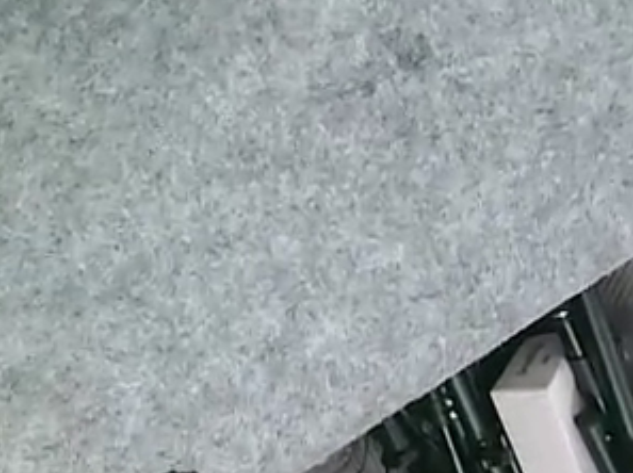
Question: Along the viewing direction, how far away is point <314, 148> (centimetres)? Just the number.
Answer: 30.3

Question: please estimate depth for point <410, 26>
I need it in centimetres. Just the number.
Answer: 31.7

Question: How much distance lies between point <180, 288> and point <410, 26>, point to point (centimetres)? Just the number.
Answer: 11.2

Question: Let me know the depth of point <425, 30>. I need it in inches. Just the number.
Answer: 12.6

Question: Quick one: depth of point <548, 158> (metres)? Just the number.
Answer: 0.345

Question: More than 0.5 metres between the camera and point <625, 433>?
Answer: Yes.

